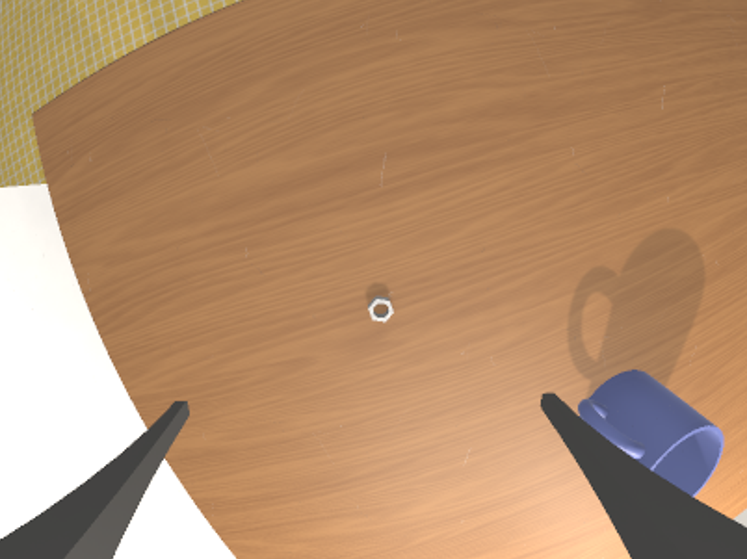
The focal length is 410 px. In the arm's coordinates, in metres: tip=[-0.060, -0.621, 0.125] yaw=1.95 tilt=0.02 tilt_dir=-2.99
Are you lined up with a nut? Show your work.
Nut: pixel (380, 316)
Going straight down, the gripper lands at: (361, 292)
Offset right in the picture ≈ 0.010 m
Offset up in the picture ≈ -0.013 m
Picture right, in the arm's axes = (cos(yaw), sin(yaw)) = (cos(1.95), sin(1.95)) = (-0.370, 0.929)
Picture up, in the arm's axes = (-sin(yaw), cos(yaw)) = (-0.929, -0.370)
Move = offset right × picture right + offset up × picture up = 0.010 × (-0.370, 0.929) + (-0.013) × (-0.929, -0.370) = (0.008, 0.014) m
Target = tip + move = (-0.060, -0.621) + (0.008, 0.014) = (-0.052, -0.607) m
Distance to move = √(0.008² + 0.014²) = 0.016 m
Lined up (within 0.02 m)? 0.016 < 0.02, so yes
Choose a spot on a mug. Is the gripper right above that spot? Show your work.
Mug: pixel (655, 428)
Going straight down, the gripper lands at: (361, 292)
Offset right in the picture ≈ 0.174 m
Offset up in the picture ≈ -0.076 m
Picture right, in the arm's axes = (cos(yaw), sin(yaw)) = (cos(1.95), sin(1.95)) = (-0.370, 0.929)
Picture up, in the arm's axes = (-sin(yaw), cos(yaw)) = (-0.929, -0.370)
Move = offset right × picture right + offset up × picture up = 0.174 × (-0.370, 0.929) + (-0.076) × (-0.929, -0.370) = (0.006, 0.190) m
Target = tip + move = (-0.060, -0.621) + (0.006, 0.190) = (-0.054, -0.431) m
Distance to move = √(0.006² + 0.190²) = 0.190 m
Lined up (within 0.02 m)? 0.190 ≥ 0.02, so no
